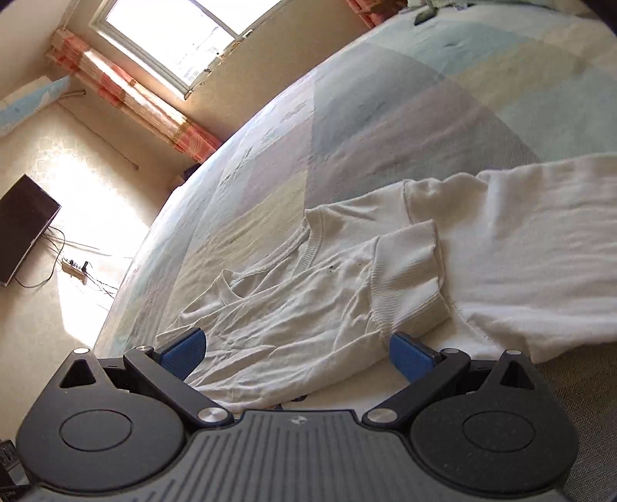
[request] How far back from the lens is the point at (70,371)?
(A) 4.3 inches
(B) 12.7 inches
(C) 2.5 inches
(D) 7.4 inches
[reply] (C) 2.5 inches
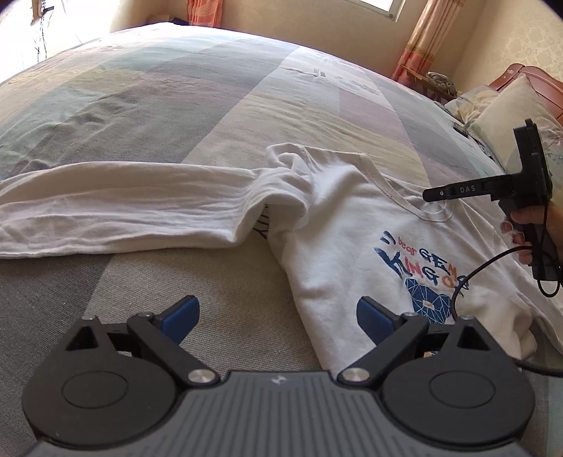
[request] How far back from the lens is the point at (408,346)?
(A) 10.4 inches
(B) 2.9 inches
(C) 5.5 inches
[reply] (B) 2.9 inches
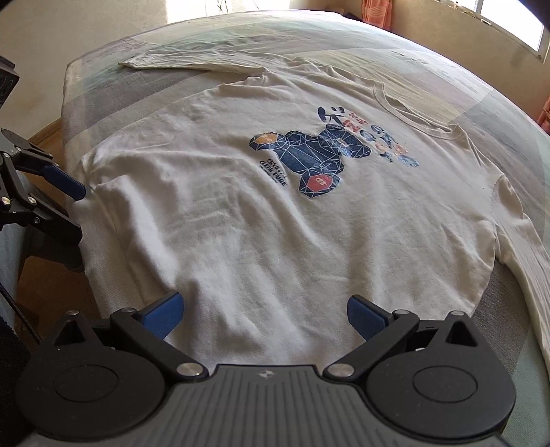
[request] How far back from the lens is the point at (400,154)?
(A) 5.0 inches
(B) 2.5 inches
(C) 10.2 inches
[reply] (C) 10.2 inches
